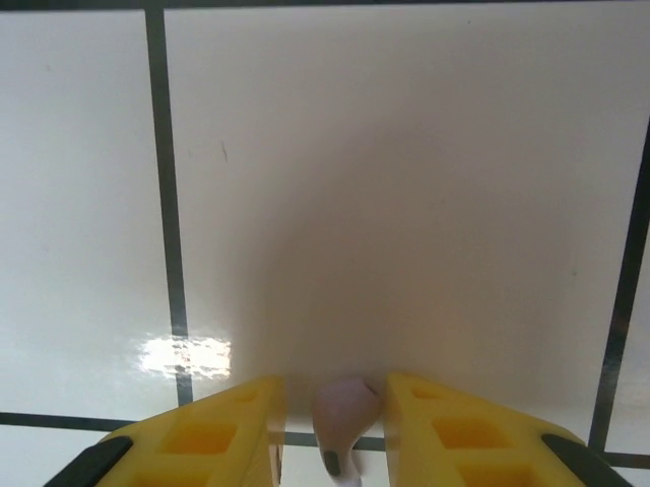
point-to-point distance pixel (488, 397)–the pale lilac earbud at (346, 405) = 3 centimeters
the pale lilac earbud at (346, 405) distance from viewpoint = 9 centimeters
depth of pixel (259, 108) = 8 centimeters
